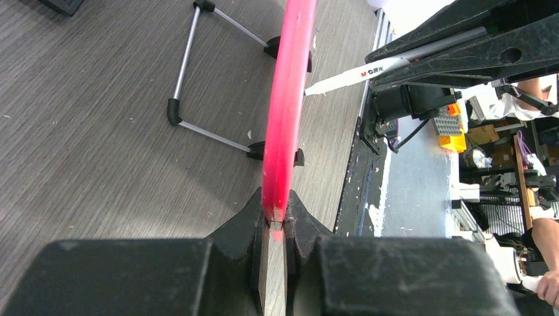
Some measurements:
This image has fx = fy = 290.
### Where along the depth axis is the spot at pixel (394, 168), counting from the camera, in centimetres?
60.4 cm.

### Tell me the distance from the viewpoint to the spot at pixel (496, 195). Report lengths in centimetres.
297.4 cm.

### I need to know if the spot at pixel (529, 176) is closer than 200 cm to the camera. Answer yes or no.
No.

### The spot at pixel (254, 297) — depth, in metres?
0.084 m.

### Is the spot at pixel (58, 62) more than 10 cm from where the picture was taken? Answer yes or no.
Yes.

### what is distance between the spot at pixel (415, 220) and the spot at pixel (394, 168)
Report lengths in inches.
5.5 in.

